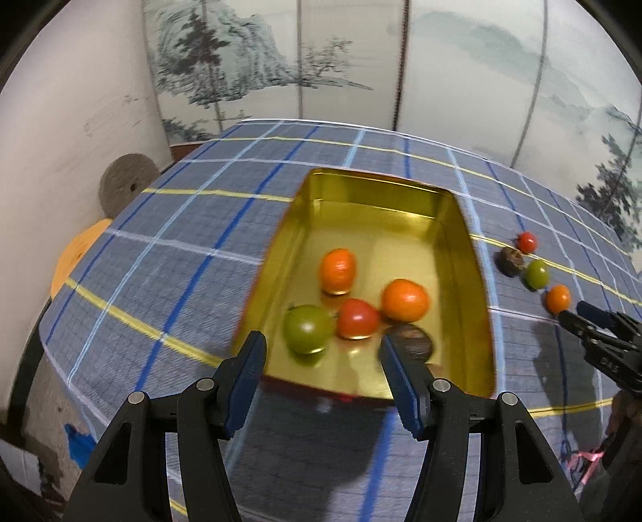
Find which of the surface at column 283, row 132 and the surface at column 239, row 359 lies farther from the camera. Answer in a sentence.
Answer: The farther one is the surface at column 283, row 132.
Depth reading at the surface at column 203, row 178? Tell me briefly.
Answer: 36.3 centimetres.
The surface at column 255, row 196 vs the surface at column 380, row 370: how much deeper into the scene is the first? Tell me briefly.
Answer: by 14.2 centimetres
How far does the surface at column 384, row 319 lie from the point of view of this shot? Answer in a sentence.
Answer: It's about 20.6 centimetres away.
dist the surface at column 239, row 359 to the surface at column 384, row 319? Answer in a sentence.
Answer: That's roughly 14.7 centimetres.
How far away does the surface at column 259, row 194 sit from the point where this was shot? Tell me briefly.
Answer: Roughly 32.3 centimetres.
